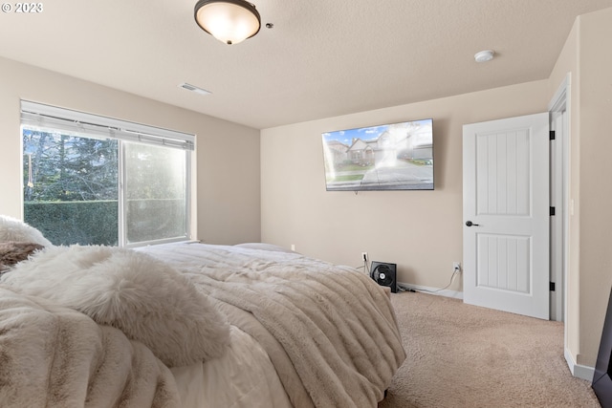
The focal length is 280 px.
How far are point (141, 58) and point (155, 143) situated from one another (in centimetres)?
136

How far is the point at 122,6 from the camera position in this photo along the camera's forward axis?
71.0 inches

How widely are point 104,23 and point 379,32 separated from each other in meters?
1.94

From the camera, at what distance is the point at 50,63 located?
2557 mm

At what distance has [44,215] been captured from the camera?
283cm

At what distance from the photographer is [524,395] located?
175 centimetres

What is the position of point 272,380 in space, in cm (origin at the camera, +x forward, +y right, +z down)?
(95, -11, 59)

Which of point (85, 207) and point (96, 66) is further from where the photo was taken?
point (85, 207)

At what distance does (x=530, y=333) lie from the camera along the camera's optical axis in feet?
8.30

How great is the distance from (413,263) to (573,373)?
1.90 m

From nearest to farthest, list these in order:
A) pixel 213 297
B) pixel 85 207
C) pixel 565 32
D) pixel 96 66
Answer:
pixel 213 297, pixel 565 32, pixel 96 66, pixel 85 207

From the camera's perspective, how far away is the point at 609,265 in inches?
71.1

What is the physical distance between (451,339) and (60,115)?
4223mm

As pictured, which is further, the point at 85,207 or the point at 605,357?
the point at 85,207

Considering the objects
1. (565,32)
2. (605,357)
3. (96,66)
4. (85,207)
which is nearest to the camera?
(605,357)

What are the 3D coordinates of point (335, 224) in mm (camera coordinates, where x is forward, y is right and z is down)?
(4387, 450, 309)

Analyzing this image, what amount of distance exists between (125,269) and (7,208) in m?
2.73

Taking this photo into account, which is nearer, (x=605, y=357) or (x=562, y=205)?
(x=605, y=357)

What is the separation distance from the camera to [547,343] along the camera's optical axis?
7.73ft

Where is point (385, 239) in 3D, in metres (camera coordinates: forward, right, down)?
(3.95, 1.11, 0.49)

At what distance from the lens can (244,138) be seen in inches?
187

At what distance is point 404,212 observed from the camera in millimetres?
3807

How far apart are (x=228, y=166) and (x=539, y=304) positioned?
423cm
